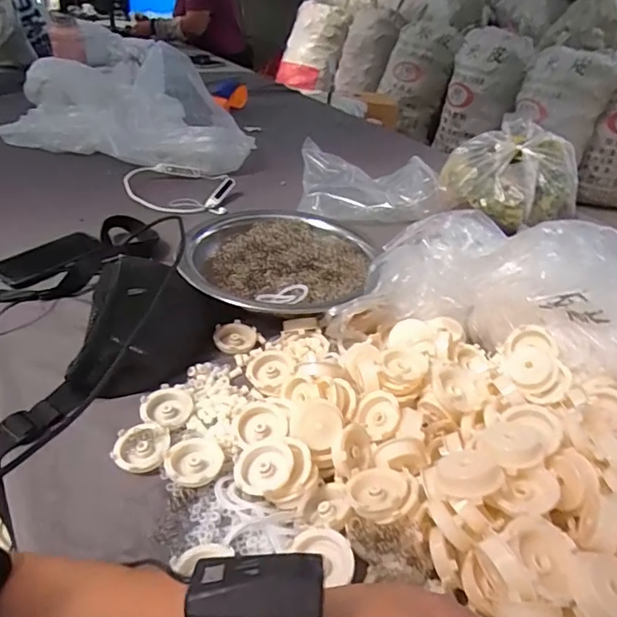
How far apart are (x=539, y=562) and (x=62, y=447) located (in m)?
0.440

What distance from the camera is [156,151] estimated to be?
116.3 centimetres

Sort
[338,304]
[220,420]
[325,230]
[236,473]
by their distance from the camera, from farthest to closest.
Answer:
[325,230], [338,304], [220,420], [236,473]

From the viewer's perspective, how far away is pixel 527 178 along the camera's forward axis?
956mm

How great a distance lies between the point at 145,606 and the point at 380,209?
0.845 meters

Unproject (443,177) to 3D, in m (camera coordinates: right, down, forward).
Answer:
(0.279, -0.270, 1.053)

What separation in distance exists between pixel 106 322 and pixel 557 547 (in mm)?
468

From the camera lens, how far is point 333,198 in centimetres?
103.9

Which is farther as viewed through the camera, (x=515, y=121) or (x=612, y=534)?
(x=515, y=121)

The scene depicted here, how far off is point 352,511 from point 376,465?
0.048 meters

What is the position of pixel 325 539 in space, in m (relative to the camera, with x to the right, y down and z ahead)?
(0.014, 0.186, 0.411)

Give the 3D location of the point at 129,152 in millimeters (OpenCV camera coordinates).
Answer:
(-422, -369, 1205)

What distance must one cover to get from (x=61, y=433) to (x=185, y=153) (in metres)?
0.776

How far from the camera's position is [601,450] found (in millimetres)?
439

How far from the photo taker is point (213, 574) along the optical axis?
0.873ft

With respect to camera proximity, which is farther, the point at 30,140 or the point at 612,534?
the point at 30,140

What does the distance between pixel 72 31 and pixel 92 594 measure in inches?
67.97

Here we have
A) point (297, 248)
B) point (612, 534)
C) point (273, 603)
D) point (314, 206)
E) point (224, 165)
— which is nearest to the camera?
point (273, 603)

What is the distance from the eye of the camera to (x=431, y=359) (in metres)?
0.580

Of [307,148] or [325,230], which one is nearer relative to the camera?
[325,230]

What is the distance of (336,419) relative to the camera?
0.487m

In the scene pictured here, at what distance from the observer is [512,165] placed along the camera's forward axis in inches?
39.45

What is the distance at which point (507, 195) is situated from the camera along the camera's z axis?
97.1 cm
